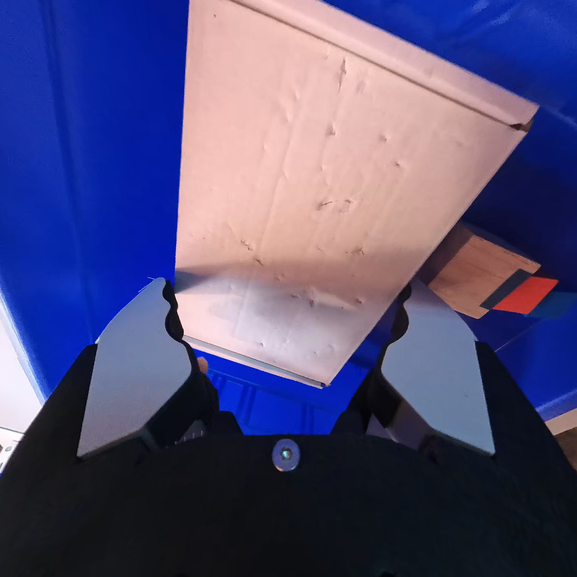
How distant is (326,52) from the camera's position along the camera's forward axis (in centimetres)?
6.5

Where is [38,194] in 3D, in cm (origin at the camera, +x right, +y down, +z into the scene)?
(-7.4, -2.8, 7.2)

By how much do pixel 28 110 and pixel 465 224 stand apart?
172 millimetres

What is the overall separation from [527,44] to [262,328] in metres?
0.128

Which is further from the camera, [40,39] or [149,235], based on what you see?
[149,235]

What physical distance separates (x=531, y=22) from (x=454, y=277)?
92mm

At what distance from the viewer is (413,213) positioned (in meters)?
0.087

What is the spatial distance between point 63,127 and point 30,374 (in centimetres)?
9.8

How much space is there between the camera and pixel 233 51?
68 millimetres

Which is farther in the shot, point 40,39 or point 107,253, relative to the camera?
point 107,253

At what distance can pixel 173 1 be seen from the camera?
0.247 ft

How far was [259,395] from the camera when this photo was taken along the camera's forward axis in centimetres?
17.6

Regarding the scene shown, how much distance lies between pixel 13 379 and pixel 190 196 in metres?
0.445

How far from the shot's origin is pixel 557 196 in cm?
12.9

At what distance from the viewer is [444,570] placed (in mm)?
36

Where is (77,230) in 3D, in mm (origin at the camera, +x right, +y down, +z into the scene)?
(-77, -21, 89)

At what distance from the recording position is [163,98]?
0.293 ft

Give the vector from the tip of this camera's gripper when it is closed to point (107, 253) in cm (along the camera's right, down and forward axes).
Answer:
(-7.9, -0.6, -3.7)

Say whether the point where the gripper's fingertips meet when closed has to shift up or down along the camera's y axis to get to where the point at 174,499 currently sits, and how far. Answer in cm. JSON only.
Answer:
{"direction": "down", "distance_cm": 4.8}

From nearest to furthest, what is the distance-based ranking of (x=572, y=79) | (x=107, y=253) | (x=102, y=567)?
(x=102, y=567) < (x=572, y=79) < (x=107, y=253)

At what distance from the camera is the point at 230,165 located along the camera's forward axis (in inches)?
3.40

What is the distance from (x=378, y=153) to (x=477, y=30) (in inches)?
1.25

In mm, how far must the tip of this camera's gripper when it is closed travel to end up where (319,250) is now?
45

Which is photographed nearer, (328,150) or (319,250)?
(328,150)

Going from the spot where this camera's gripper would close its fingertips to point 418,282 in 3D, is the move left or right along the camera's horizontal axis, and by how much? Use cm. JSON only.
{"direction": "right", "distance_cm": 6.0}

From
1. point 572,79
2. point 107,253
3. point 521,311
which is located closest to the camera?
point 572,79

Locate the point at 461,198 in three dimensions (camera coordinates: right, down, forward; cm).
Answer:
(5.8, -3.1, 8.2)
